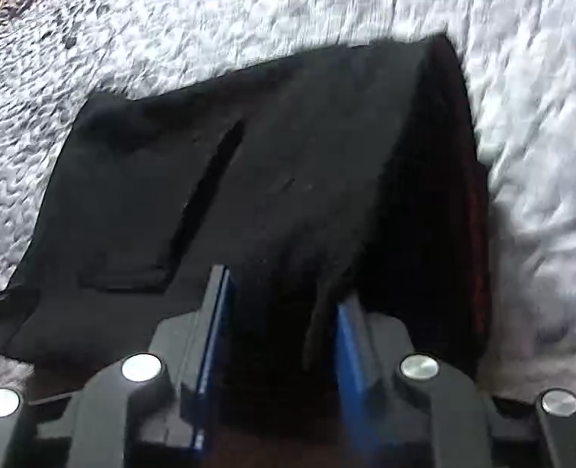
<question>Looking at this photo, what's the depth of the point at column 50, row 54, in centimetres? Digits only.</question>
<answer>52.9</answer>
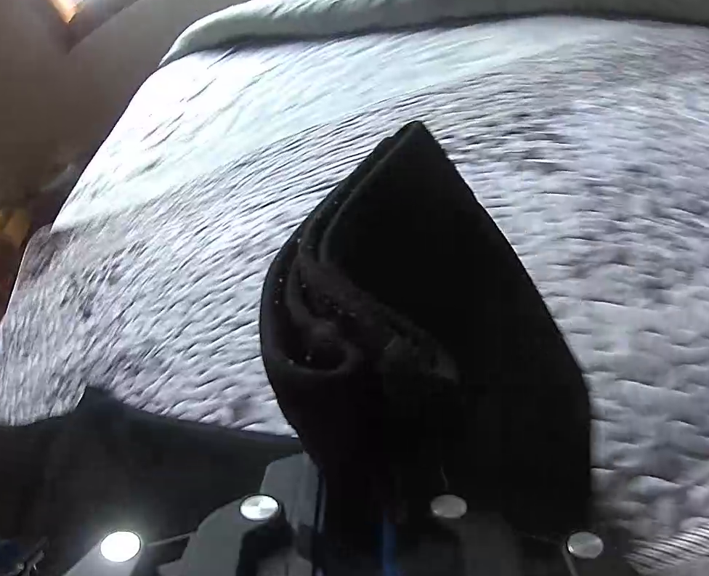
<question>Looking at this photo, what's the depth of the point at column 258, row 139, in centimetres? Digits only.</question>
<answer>72.0</answer>
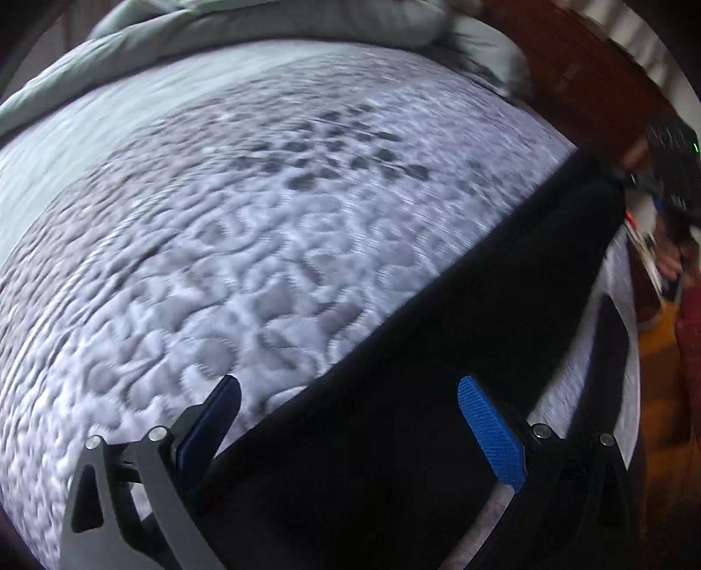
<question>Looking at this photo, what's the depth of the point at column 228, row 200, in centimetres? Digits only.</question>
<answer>18.3</answer>
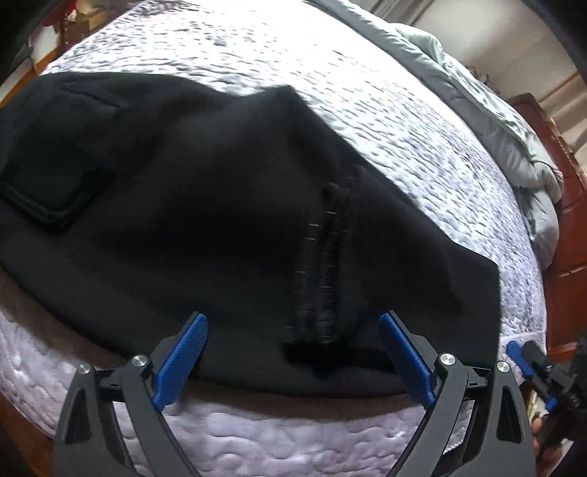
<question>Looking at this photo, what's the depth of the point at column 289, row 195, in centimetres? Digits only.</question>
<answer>14.0</answer>
